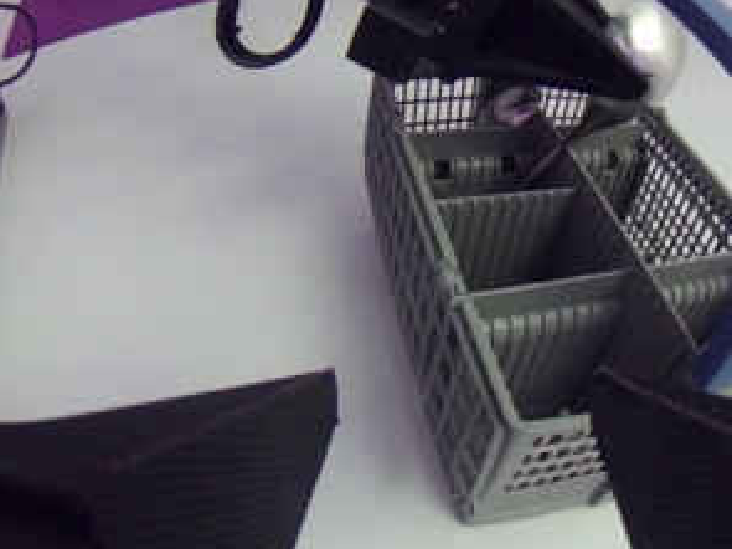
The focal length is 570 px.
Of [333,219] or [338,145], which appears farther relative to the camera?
[338,145]

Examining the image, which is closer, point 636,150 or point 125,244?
point 636,150

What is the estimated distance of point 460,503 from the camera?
23.6 centimetres

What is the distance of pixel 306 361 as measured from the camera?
30.7 cm

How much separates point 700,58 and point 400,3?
65.7 centimetres

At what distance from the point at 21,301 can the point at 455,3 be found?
1.082 ft

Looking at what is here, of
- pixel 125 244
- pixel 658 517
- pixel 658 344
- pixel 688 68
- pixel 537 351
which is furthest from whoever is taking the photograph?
pixel 688 68

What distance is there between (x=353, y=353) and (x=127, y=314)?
0.142m

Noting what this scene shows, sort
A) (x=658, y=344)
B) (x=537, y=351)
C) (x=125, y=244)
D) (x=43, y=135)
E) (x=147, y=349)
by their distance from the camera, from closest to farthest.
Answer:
(x=658, y=344), (x=537, y=351), (x=147, y=349), (x=125, y=244), (x=43, y=135)

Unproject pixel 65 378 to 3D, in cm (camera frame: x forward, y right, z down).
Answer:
(29.4, -17.8, 6.2)

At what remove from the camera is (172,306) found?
1.084 feet

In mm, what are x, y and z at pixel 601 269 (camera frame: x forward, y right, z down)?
(237, 105, -1)

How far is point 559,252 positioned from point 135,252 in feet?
0.884

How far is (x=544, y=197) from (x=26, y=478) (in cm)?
24.8

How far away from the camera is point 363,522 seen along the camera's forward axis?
247mm

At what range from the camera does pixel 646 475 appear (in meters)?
0.078

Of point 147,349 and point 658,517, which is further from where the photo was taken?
point 147,349

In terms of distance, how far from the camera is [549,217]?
0.264 m

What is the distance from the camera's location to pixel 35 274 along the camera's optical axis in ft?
1.130

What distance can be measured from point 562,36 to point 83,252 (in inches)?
13.10

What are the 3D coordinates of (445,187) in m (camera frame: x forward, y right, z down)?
(0.290, 0.041, -0.045)

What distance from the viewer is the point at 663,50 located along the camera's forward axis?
0.190 metres

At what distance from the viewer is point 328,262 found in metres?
0.356
